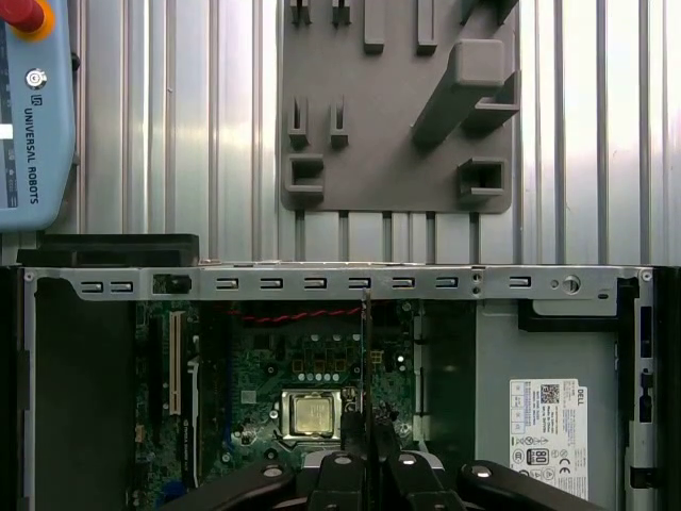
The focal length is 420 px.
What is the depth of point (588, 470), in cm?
22.5
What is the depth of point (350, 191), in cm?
37.7
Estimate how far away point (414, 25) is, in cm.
37.6
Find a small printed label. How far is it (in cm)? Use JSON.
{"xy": [549, 425], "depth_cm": 22.6}
